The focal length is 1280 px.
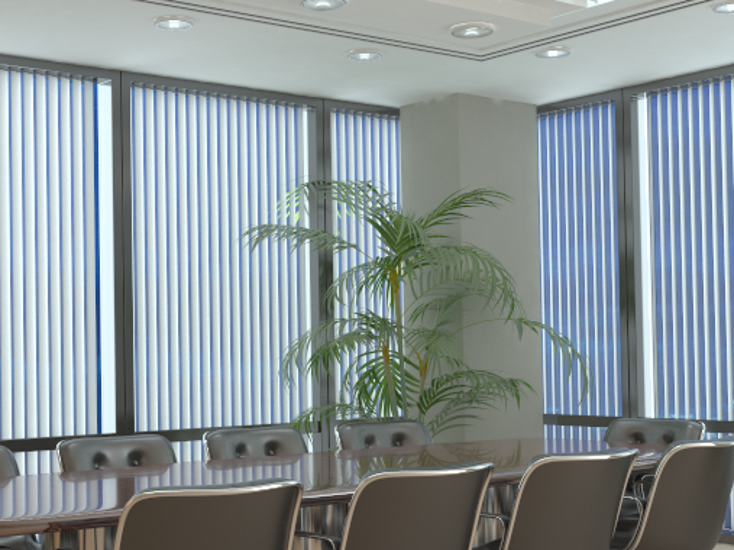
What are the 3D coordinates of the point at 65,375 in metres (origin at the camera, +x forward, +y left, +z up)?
(7.68, 1.84, -0.61)

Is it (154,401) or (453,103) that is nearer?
(154,401)

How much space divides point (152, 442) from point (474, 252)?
2.42 meters

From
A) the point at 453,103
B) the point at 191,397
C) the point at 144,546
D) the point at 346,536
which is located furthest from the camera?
the point at 453,103

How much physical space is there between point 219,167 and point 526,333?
99.2 inches

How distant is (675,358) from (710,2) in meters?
2.79

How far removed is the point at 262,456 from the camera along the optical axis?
6.27 meters

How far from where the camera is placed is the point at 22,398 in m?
7.50

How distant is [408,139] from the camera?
30.5ft

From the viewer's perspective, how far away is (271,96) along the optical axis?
8703 millimetres

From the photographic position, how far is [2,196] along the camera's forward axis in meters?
7.48

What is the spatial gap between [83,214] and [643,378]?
154 inches

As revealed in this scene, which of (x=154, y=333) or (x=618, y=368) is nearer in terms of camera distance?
(x=154, y=333)

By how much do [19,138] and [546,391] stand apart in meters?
4.30

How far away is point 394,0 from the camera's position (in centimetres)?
587

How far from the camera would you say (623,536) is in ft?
18.7

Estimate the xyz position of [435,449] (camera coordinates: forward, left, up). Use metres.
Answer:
(6.59, -0.35, -0.90)

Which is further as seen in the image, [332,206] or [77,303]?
[332,206]

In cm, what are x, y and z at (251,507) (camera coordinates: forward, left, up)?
(398, 37, -73)

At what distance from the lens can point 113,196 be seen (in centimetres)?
786

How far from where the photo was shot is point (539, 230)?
9.68m

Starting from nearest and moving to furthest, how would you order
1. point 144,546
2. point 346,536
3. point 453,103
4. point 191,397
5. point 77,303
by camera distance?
point 144,546 < point 346,536 < point 77,303 < point 191,397 < point 453,103

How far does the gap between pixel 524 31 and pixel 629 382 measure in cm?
319
